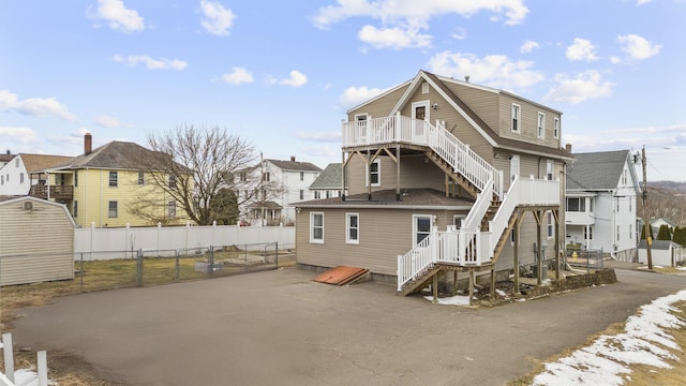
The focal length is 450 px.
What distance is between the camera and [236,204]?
109ft

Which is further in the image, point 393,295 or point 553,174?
point 553,174

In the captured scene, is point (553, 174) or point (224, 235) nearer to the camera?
point (553, 174)

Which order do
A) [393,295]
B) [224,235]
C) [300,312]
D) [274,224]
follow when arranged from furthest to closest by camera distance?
[274,224] > [224,235] > [393,295] > [300,312]

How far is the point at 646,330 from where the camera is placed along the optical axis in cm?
1241

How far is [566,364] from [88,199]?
1465 inches

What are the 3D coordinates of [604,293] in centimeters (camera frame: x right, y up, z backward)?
(1082, -415, -1883)

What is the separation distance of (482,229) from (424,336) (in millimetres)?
6768

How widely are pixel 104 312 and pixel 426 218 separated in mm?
11425

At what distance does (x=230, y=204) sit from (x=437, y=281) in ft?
68.3

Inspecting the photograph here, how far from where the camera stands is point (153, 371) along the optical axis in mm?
8523

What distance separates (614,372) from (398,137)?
11599mm

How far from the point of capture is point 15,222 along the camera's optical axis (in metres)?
17.2

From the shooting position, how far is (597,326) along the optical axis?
41.5 feet

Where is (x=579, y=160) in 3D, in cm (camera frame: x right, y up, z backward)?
(2245, 311, -4316)

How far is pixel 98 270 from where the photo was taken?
22.1m

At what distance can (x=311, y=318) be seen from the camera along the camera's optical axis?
498 inches

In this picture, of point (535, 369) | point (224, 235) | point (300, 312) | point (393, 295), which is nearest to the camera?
point (535, 369)

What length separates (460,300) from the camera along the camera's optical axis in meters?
15.5

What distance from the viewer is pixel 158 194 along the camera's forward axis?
34.9 m

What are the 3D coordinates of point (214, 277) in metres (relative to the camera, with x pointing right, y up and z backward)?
(-5.77, -3.79, -20.47)

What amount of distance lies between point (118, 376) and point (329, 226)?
528 inches

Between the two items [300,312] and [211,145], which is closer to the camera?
[300,312]
